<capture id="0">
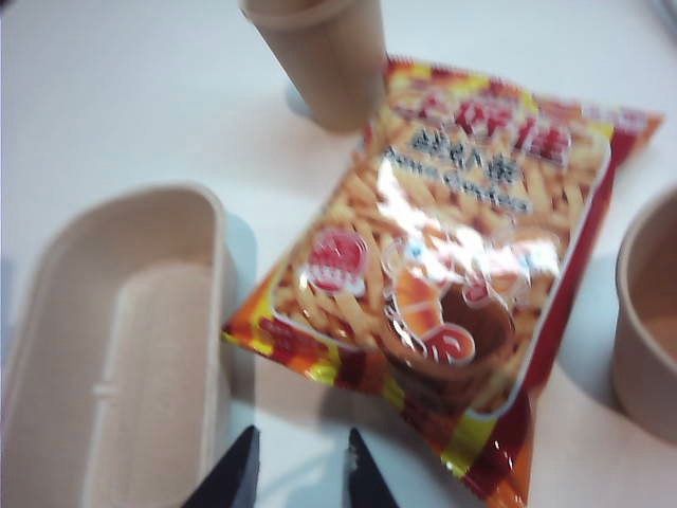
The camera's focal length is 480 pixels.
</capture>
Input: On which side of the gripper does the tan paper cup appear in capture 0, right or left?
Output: right
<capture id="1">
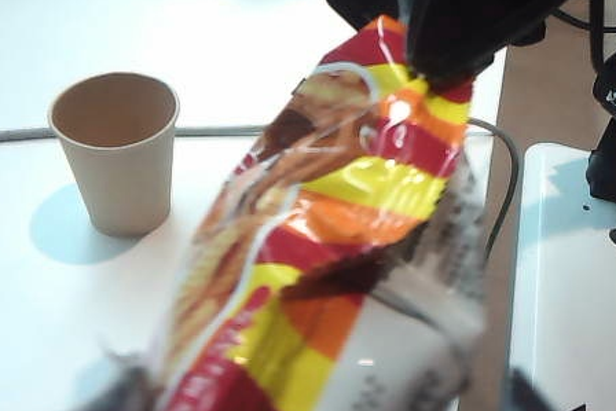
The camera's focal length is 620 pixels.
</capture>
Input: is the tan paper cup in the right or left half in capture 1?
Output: left
